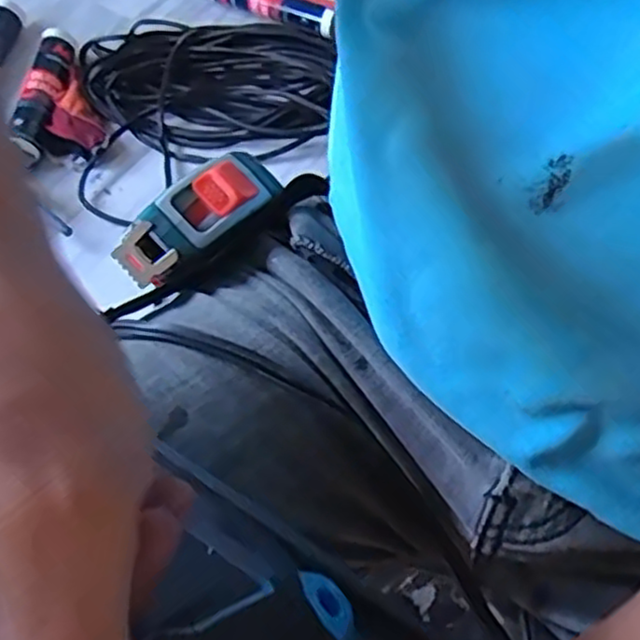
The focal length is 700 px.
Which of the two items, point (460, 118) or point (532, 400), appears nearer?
point (460, 118)

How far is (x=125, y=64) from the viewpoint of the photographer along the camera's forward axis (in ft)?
3.03

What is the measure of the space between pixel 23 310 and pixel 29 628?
5.3 centimetres

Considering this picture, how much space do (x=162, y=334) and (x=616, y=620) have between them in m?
0.20

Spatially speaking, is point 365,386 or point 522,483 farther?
point 365,386

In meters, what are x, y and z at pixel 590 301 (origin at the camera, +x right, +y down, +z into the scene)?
(0.083, -0.006, 0.213)

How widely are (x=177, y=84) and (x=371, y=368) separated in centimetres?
72.1

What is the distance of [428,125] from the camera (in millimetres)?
235

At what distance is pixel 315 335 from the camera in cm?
31.5

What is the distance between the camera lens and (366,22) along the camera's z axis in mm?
253

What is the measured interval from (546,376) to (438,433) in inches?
2.53

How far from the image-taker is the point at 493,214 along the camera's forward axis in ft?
0.73

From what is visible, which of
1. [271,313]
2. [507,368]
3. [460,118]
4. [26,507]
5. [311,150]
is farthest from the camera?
[311,150]

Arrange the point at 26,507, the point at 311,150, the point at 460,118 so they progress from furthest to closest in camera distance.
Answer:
the point at 311,150
the point at 460,118
the point at 26,507

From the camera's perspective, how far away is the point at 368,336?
31.0 centimetres

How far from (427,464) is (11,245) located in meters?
0.20

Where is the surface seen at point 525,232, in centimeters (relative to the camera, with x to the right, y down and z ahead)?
(6.5, -2.8, 21.7)

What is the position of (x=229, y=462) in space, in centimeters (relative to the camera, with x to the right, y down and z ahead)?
(-3.4, 5.4, 27.3)

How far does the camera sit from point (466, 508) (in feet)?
0.93

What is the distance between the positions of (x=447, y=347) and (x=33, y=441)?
17.7 cm

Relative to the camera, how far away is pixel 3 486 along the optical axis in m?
0.11

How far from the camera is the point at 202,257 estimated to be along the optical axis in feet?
1.10

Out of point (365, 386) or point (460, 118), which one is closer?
point (460, 118)
